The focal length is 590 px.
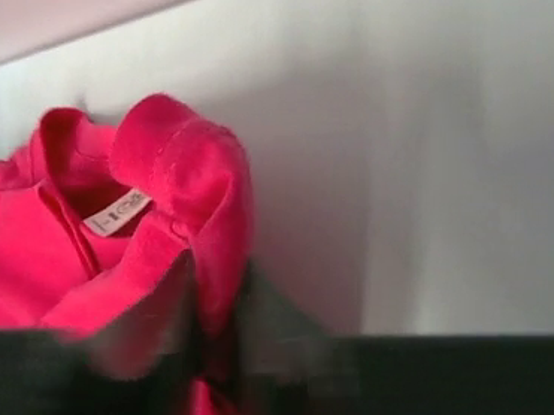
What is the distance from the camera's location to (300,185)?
234mm

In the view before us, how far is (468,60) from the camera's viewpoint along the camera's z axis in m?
0.182

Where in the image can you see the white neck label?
(120,211)

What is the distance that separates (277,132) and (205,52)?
0.062m

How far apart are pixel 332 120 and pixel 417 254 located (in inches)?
2.30

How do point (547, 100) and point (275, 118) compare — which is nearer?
point (547, 100)

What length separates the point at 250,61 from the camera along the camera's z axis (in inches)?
9.77

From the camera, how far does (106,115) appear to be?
0.331 meters

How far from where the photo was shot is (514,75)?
0.174 m

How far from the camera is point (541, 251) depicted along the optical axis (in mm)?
174

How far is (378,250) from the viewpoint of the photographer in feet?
0.696

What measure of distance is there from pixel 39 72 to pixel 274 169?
0.786 ft

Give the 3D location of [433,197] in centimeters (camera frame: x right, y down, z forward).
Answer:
(5.1, -0.5, 19.6)

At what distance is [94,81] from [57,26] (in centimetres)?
3.9

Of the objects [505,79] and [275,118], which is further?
[275,118]

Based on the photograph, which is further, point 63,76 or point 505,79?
point 63,76

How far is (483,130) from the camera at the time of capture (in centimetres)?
18.1

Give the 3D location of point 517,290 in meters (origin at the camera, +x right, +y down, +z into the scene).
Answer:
(0.070, 0.023, 0.179)
